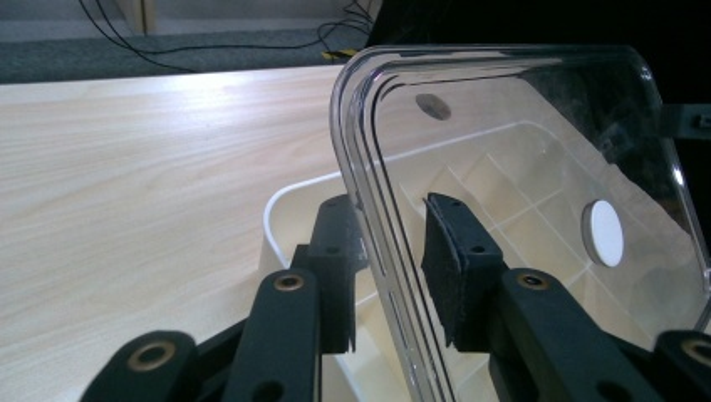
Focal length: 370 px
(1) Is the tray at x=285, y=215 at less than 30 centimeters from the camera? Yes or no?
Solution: Yes
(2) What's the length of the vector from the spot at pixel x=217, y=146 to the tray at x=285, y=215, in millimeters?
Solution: 124 millimeters
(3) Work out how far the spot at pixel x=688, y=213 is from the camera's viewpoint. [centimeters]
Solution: 26.7 centimeters
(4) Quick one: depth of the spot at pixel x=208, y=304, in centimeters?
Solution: 22.0 centimeters
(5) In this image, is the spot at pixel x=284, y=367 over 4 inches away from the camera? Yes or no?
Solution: No
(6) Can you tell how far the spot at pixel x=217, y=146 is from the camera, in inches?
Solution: 11.5 inches
